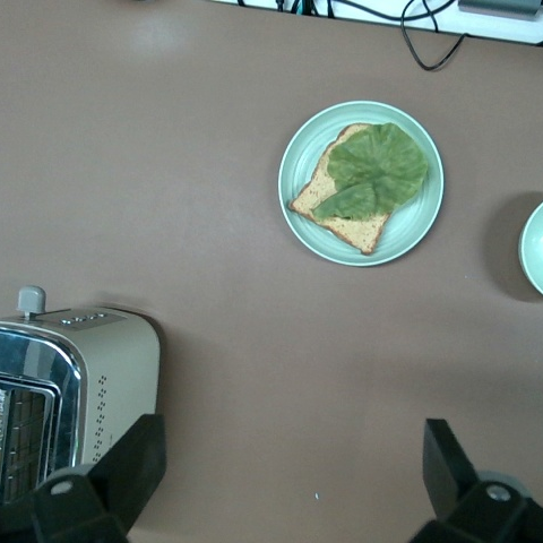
Left or right: which way must the jaws travel to line up with the leaf at pixel (380, 158)?
right
To line the hand up with the light blue plate at pixel (407, 225), how far left or right, and how far up or down? (in mm)
right by 114 millimetres / up by 91 millimetres
As seen by the hand camera, should the hand move up or down to line up on the leaf at pixel (380, 158)?
up
